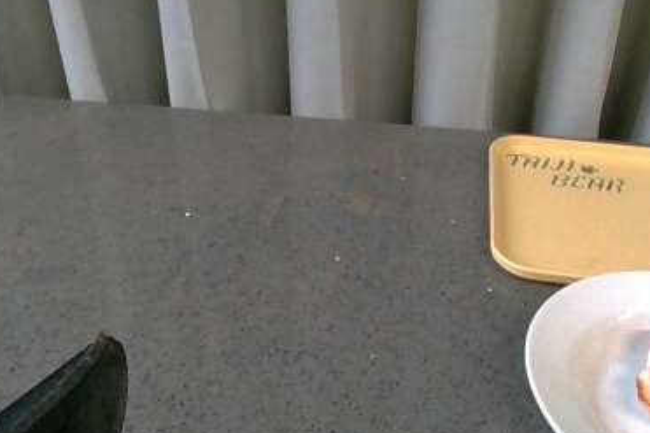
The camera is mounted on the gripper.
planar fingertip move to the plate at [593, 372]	5.7 inches right and 8.9 inches down
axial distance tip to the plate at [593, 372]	9.5 inches
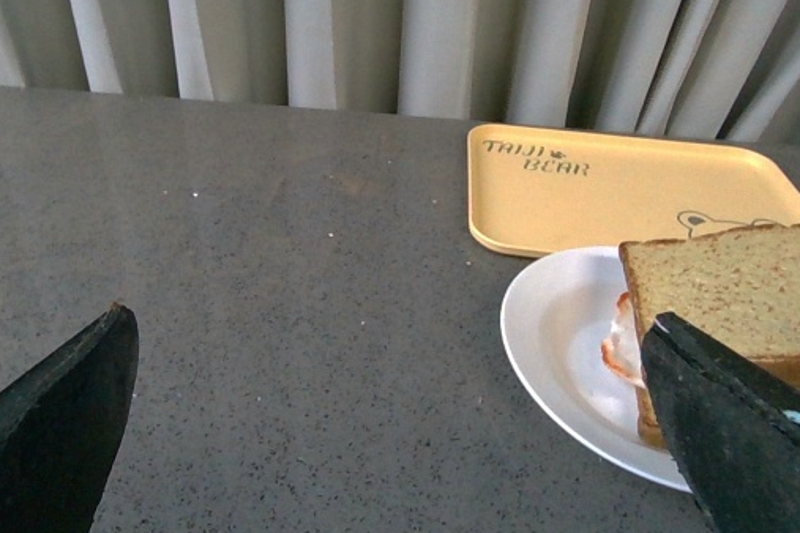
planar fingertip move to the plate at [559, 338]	5.7 inches right and 8.8 inches down
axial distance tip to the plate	9.4 inches
